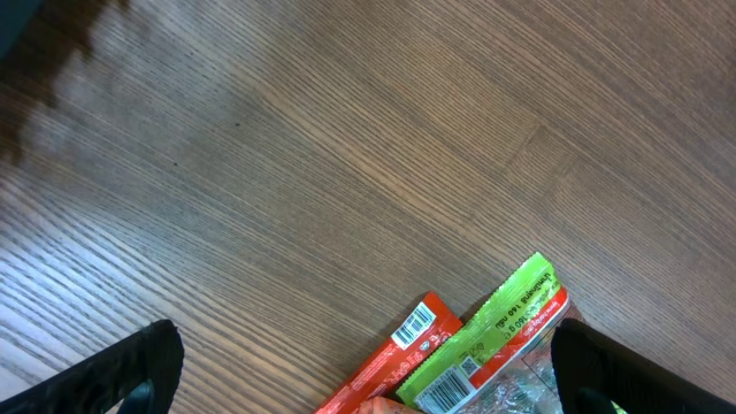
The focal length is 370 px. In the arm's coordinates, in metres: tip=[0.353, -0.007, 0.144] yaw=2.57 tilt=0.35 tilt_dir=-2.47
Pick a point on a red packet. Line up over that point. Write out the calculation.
Red packet: pixel (430, 326)
Spot straight below the gripper: (341, 228)
Offset right in the image ≈ 0.061 m
Offset up in the image ≈ -0.069 m
Image right, in the arm's axes = (cos(yaw), sin(yaw)) = (cos(2.57), sin(2.57)) = (-0.841, 0.541)
Image up, in the arm's axes = (-sin(yaw), cos(yaw)) = (-0.541, -0.841)
Move = offset right × image right + offset up × image up = 0.061 × (-0.841, 0.541) + (-0.069) × (-0.541, -0.841) = (-0.014, 0.091) m
Goal = tip + move = (0.353, -0.007) + (-0.014, 0.091) = (0.339, 0.084) m
Distance to move = √((-0.014)² + 0.091²) = 0.092 m
Lined up before the move (within 0.02 m)? 0.092 ≥ 0.02, so no
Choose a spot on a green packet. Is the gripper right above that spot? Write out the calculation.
Green packet: pixel (491, 362)
Spot straight below the gripper: (341, 228)
Offset right in the image ≈ 0.105 m
Offset up in the image ≈ -0.097 m
Image right, in the arm's axes = (cos(yaw), sin(yaw)) = (cos(2.57), sin(2.57)) = (-0.841, 0.541)
Image up, in the arm's axes = (-sin(yaw), cos(yaw)) = (-0.541, -0.841)
Move = offset right × image right + offset up × image up = 0.105 × (-0.841, 0.541) + (-0.097) × (-0.541, -0.841) = (-0.036, 0.138) m
Goal = tip + move = (0.353, -0.007) + (-0.036, 0.138) = (0.317, 0.131) m
Distance to move = √((-0.036)² + 0.138²) = 0.143 m
Lined up (within 0.02 m)? 0.143 ≥ 0.02, so no
